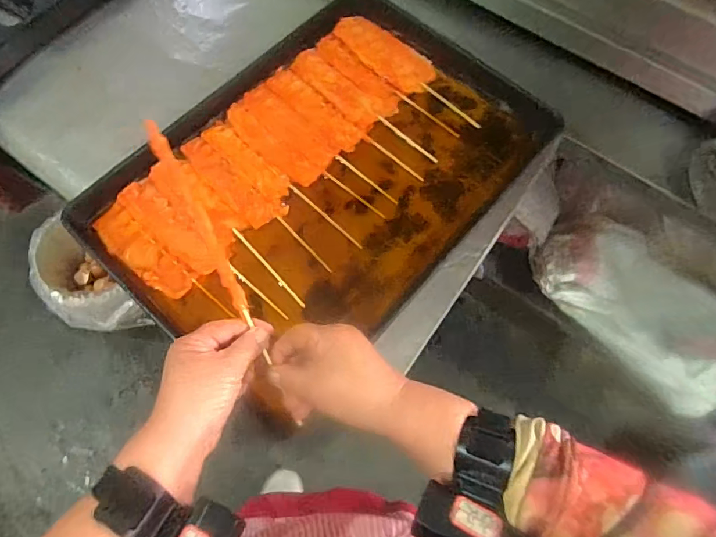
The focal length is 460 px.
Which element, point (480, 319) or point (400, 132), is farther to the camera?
point (480, 319)

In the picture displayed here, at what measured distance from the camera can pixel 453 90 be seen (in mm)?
746

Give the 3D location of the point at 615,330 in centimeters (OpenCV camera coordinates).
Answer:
(62.0, 14.9, 123.1)

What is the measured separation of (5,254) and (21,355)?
0.308 metres

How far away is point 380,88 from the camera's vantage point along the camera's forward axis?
716 millimetres

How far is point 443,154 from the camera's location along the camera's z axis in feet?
2.309

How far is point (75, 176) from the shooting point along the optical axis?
62.4cm

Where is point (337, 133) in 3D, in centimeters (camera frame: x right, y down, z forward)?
(-3.3, -20.2, 68.2)

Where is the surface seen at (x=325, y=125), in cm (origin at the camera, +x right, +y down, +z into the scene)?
(-5.2, -21.5, 68.2)

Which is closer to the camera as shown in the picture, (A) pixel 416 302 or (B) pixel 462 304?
(A) pixel 416 302

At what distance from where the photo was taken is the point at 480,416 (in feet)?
1.123

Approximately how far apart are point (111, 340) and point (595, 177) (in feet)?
4.452

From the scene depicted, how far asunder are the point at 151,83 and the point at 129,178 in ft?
0.756

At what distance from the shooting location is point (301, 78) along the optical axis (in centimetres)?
69.9

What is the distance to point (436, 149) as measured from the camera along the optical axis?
705 millimetres

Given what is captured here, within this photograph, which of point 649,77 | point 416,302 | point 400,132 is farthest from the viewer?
point 649,77

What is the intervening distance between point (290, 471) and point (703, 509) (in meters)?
1.018

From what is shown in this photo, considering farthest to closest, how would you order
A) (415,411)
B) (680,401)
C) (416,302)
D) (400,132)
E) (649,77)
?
(680,401) → (649,77) → (400,132) → (416,302) → (415,411)

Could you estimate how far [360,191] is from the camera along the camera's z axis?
0.660 meters

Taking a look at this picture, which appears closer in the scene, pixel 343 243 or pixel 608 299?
pixel 343 243

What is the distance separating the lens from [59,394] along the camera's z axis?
1146 millimetres

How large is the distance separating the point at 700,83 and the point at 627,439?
93.4cm

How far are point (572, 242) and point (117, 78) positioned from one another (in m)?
1.047
